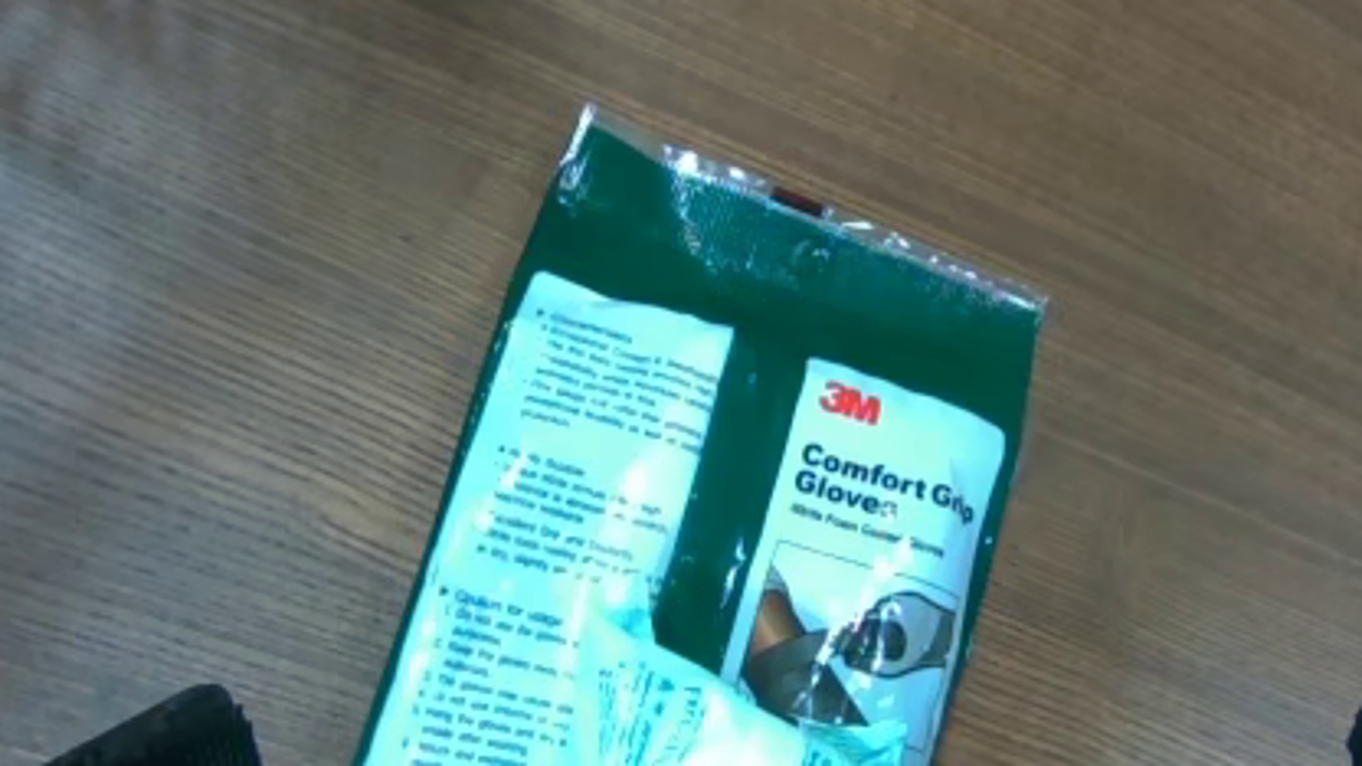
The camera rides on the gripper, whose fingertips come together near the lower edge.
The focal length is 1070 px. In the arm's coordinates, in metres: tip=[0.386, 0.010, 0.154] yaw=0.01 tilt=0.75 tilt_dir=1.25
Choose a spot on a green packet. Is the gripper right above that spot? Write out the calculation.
Green packet: at (731, 479)
Spot straight below the gripper: (615, 679)
Error right in the image ≈ 0.025 m
Error up in the image ≈ 0.047 m
Image right, in the arm's axes = (cos(yaw), sin(yaw)) = (cos(0.01), sin(0.01)) = (1.000, 0.010)
Image up, in the arm's axes = (-sin(yaw), cos(yaw)) = (-0.010, 1.000)
Move = error right × image right + error up × image up = 0.025 × (1.000, 0.010) + 0.047 × (-0.010, 1.000) = (0.025, 0.047) m
New position = tip + move = (0.386, 0.010) + (0.025, 0.047) = (0.411, 0.057) m
Length of the move = √(0.025² + 0.047²) = 0.053 m
Lined up (within 0.02 m)? 0.053 ≥ 0.02, so no
